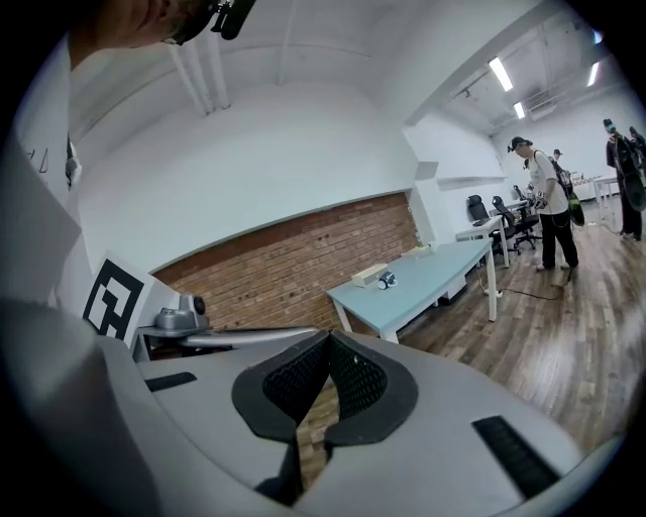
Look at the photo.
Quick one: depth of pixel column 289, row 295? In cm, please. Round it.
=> 119 cm
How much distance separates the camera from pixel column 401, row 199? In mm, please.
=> 1557 mm
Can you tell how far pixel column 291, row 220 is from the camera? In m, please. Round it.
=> 1.22 m
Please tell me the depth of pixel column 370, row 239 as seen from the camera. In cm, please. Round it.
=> 142 cm
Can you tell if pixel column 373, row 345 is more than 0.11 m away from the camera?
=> no
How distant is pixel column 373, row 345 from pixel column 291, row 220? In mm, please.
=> 1244 mm
